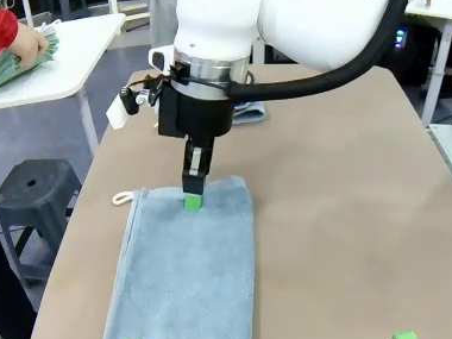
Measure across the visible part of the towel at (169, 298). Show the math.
Physical span ≈ 17.1 cm
Edge pixels: (111, 295), (253, 303)
Apparent span = √((253 − 111)² + (303 − 295)²) = 142 px
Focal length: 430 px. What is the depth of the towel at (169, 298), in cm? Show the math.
Distance from the camera = focal length × physical span ÷ apparent span = 430 × 17.1 ÷ 142 = 51.8 cm
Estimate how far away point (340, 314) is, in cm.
48.7
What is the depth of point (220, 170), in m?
0.669
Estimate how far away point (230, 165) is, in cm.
67.5
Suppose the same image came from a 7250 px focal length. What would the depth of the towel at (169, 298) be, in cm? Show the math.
Distance from the camera = focal length × physical span ÷ apparent span = 7250 × 17.1 ÷ 142 = 873.1 cm
